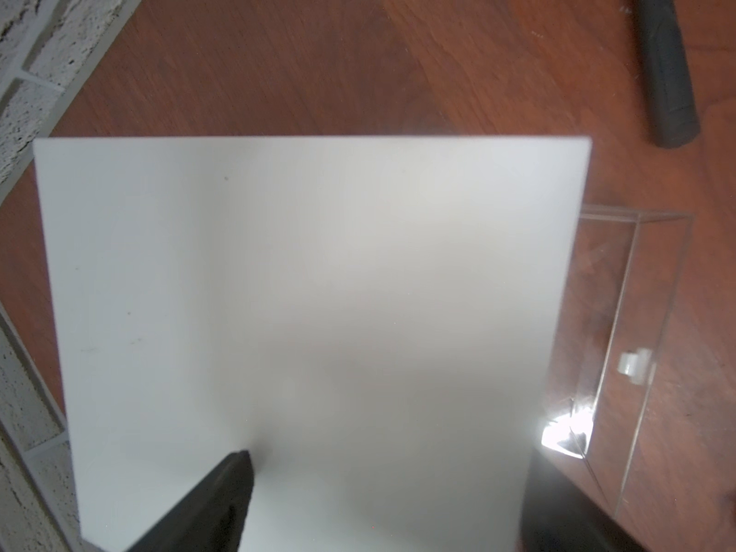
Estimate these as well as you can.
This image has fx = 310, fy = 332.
* **camera proximity the surface at 298,88 vs the surface at 139,250:** the surface at 139,250
* **the surface at 160,468 observed depth:** 10.8 cm
* **the surface at 202,248 depth estimate:** 8.8 cm
* **farther-by the surface at 58,77 vs the surface at 642,161:** 15.4 cm
* **the surface at 202,248 ↔ the surface at 642,161 distance:** 22.4 cm
* **camera range to the surface at 595,36:** 16.9 cm
* **spatial distance the surface at 58,77 to the surface at 139,250:** 36.8 cm
